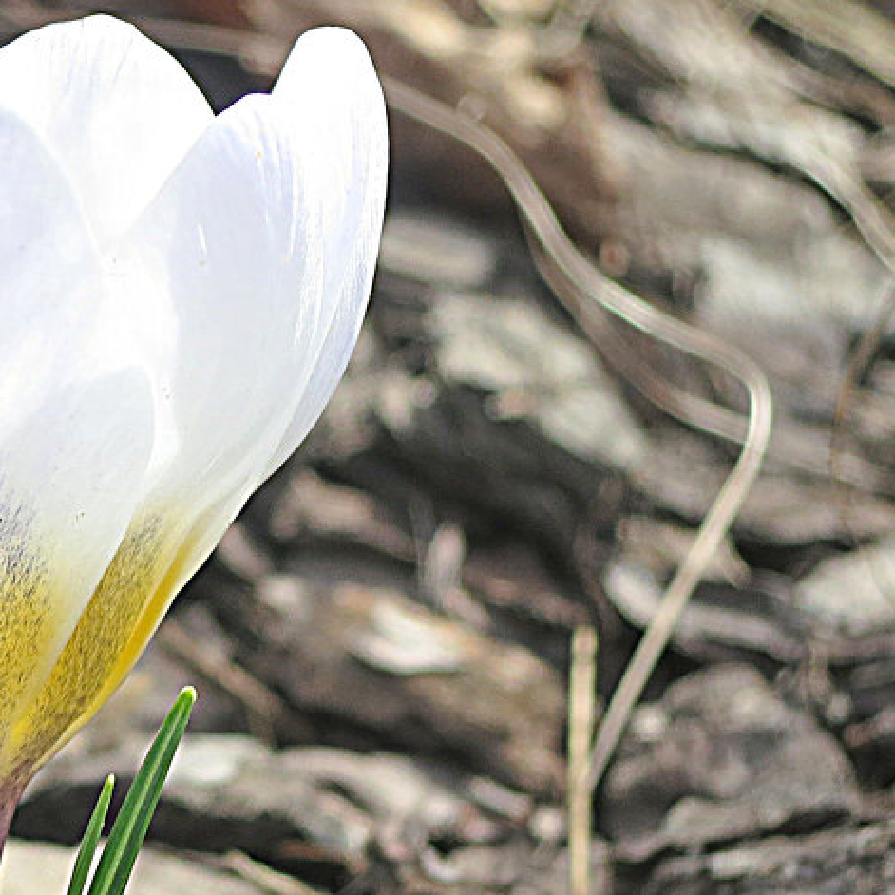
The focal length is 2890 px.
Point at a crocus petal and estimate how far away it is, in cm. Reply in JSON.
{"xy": [234, 333], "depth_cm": 14.4}
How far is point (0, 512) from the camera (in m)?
0.145
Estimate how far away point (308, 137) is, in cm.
14.5
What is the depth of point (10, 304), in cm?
13.9
